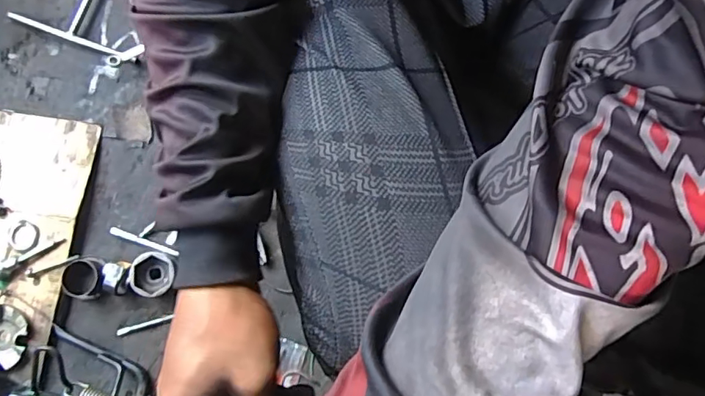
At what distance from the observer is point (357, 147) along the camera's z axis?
31.9 cm

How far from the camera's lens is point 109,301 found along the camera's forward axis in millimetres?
650

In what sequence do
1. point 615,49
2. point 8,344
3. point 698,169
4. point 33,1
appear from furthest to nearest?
point 33,1
point 8,344
point 615,49
point 698,169

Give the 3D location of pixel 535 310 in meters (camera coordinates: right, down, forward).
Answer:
(0.076, 0.047, 0.226)

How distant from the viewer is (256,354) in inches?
11.68

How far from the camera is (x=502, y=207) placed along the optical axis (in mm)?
253

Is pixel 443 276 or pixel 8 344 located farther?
pixel 8 344

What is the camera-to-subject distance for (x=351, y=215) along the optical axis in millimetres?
315

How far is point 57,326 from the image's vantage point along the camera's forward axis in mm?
635

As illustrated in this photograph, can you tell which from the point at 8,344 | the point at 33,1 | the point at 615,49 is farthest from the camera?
the point at 33,1

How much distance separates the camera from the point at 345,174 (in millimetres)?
318

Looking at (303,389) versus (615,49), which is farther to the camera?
(303,389)

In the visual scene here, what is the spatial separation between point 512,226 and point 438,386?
3.10 inches

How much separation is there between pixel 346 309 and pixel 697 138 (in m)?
0.196

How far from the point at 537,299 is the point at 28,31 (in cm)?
76.1

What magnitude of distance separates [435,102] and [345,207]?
0.092 meters

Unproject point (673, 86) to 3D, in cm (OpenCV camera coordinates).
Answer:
(13.3, -4.7, 22.2)

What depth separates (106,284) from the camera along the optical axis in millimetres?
618

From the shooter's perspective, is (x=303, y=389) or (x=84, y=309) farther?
(x=84, y=309)

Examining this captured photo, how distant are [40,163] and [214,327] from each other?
50.6 cm

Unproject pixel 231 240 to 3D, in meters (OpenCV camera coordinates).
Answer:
(-0.074, 0.026, 0.312)

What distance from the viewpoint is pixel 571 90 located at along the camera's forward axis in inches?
10.44

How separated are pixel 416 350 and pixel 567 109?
0.139 meters
